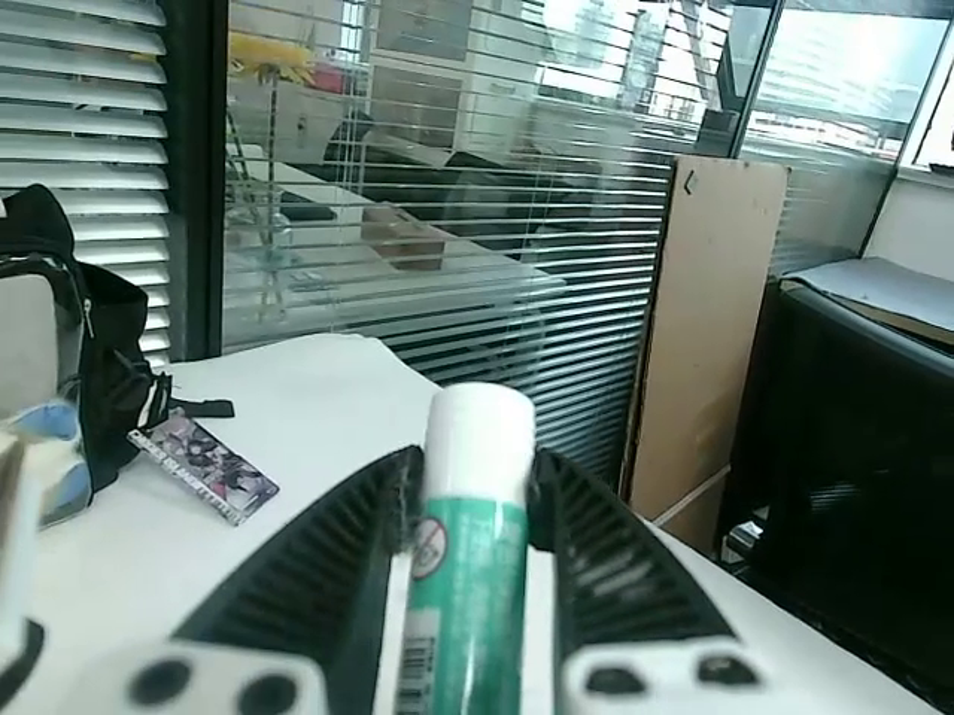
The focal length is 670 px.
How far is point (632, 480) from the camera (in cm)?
110.5
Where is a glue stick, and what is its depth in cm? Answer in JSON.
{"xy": [474, 566], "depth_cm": 11.7}
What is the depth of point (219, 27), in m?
0.567
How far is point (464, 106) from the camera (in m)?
0.777
